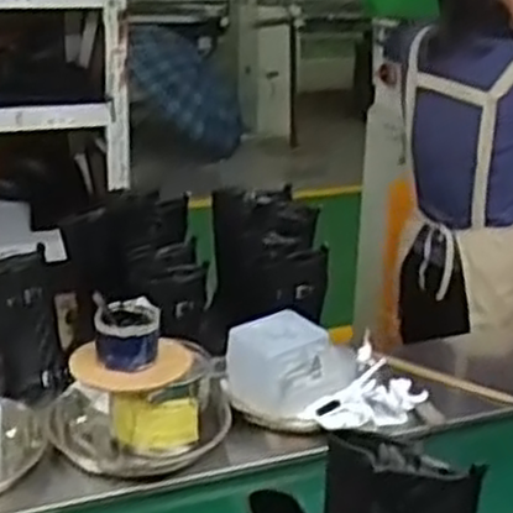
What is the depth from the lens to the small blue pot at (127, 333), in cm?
128.5
